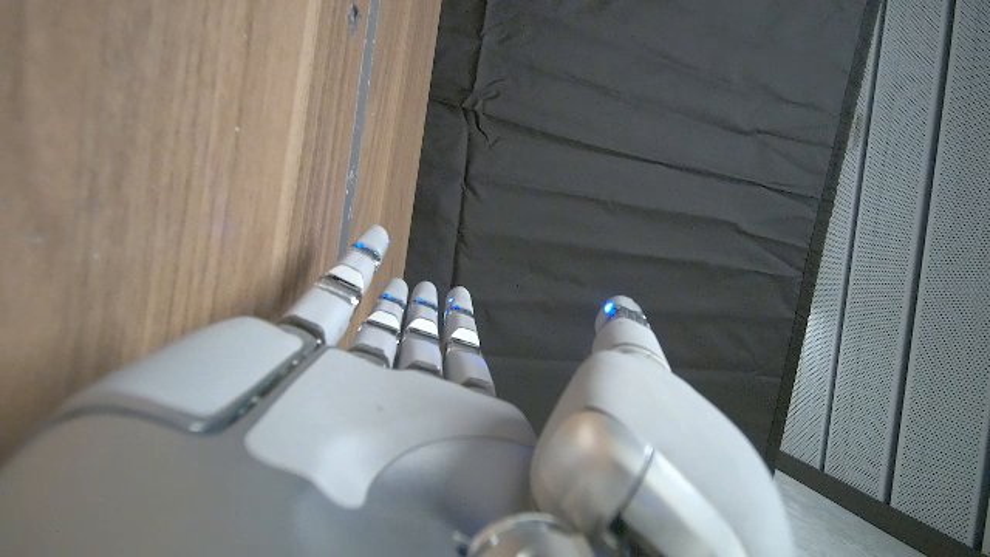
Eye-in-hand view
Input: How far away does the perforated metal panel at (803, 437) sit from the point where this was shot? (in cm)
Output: The perforated metal panel at (803, 437) sits about 138.9 cm away.
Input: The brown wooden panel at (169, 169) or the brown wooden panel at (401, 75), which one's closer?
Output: the brown wooden panel at (169, 169)
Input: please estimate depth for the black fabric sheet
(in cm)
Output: Depth: 68.0 cm.
